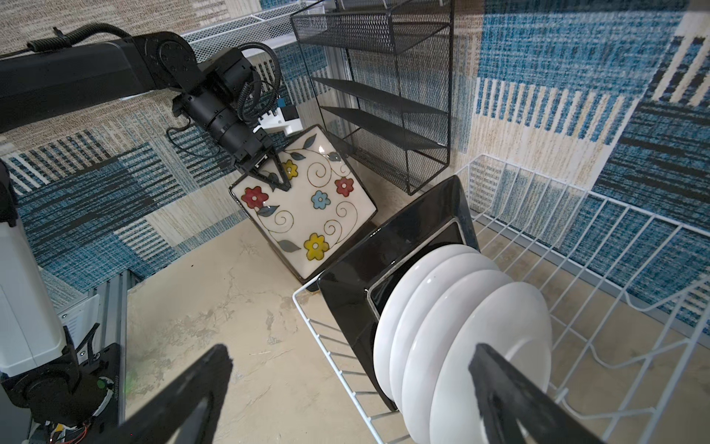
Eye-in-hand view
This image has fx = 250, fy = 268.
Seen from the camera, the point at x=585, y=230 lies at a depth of 40.8 centimeters.
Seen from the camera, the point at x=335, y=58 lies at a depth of 71.0 centimeters.
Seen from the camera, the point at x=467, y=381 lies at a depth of 21.4 centimeters.
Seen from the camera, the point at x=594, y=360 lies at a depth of 33.6 centimeters.
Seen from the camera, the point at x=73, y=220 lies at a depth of 55.0 centimeters.
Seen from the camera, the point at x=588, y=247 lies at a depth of 41.8 centimeters.
